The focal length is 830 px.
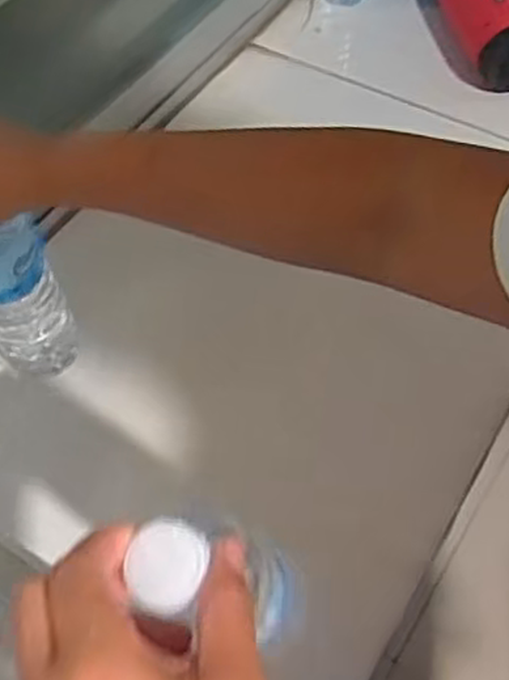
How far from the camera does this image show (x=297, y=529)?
0.647 meters

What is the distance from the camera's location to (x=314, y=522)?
25.48 inches

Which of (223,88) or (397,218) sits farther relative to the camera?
(223,88)

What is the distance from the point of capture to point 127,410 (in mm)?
654

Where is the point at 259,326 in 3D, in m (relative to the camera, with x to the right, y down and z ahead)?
(0.004, -0.012, 0.712)

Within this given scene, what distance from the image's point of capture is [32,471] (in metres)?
0.628

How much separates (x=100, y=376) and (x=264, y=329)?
146mm

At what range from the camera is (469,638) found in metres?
1.442

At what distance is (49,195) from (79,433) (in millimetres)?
221

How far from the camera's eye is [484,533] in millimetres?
1527

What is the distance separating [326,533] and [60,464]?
0.682 ft

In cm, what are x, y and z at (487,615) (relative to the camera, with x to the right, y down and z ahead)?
(39.1, 46.0, 146.7)

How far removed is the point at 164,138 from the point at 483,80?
48.1 centimetres

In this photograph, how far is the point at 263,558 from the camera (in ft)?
1.234

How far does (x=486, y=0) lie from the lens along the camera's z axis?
2.756 ft

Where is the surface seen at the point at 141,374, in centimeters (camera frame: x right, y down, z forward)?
(-9.3, 2.7, 68.0)

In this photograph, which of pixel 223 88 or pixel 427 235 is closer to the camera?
pixel 427 235

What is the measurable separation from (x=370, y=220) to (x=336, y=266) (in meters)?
0.040

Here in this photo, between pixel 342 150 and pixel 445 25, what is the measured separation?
1.731 ft

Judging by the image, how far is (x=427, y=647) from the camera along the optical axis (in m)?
1.427
